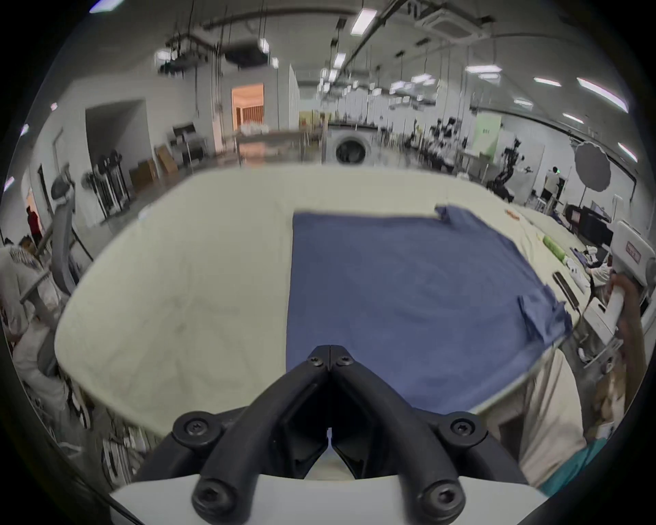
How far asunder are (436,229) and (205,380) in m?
0.581

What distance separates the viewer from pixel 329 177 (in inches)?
29.99

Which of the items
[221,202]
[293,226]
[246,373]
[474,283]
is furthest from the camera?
[221,202]

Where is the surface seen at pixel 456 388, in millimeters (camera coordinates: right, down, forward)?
(167, 164, 181)

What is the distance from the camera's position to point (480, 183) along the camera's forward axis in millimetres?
3837

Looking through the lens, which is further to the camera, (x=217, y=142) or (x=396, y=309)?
(x=217, y=142)

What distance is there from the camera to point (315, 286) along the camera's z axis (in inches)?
11.89

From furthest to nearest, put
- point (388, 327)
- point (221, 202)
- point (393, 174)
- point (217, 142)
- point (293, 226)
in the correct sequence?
point (217, 142), point (393, 174), point (221, 202), point (293, 226), point (388, 327)

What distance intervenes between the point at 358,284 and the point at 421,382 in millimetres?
176

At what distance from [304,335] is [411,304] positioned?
17.0 cm

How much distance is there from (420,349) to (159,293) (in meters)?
0.433

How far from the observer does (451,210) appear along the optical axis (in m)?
0.525

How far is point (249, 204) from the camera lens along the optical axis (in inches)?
20.87

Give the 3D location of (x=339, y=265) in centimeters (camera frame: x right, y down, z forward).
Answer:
(2.0, 0.4, 34.2)

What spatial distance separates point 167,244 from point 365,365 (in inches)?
19.60

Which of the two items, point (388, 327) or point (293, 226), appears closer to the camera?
point (388, 327)

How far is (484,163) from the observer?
3690 millimetres

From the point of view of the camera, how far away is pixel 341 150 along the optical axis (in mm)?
2004

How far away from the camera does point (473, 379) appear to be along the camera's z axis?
186 millimetres

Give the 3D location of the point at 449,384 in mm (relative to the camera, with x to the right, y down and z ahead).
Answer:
(157, 158, 187)

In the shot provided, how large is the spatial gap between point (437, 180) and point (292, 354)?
1113 mm

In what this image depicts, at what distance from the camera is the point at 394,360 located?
21.5 cm
